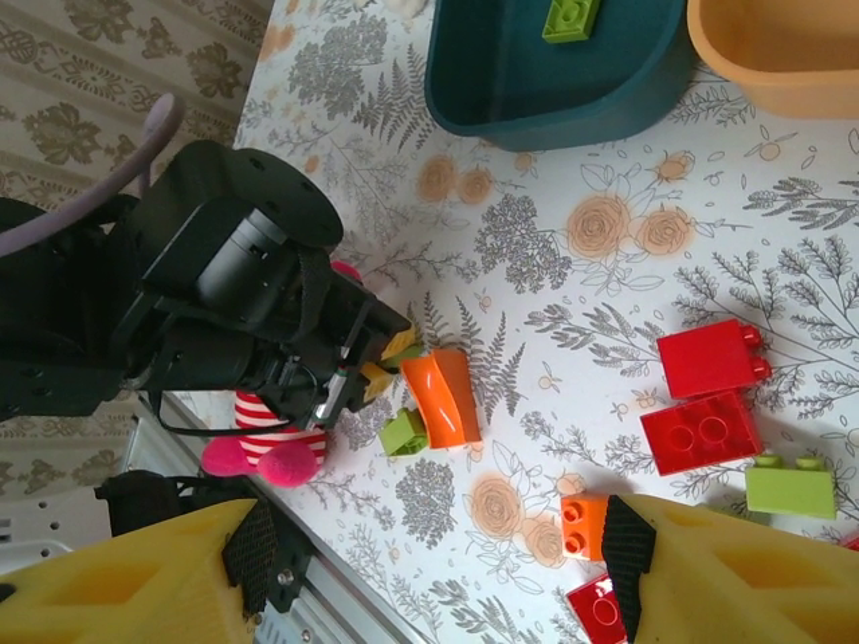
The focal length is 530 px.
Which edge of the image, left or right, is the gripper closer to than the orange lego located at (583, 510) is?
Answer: left
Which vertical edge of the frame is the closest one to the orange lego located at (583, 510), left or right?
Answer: right
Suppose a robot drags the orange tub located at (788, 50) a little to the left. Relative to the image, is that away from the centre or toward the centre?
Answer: toward the centre
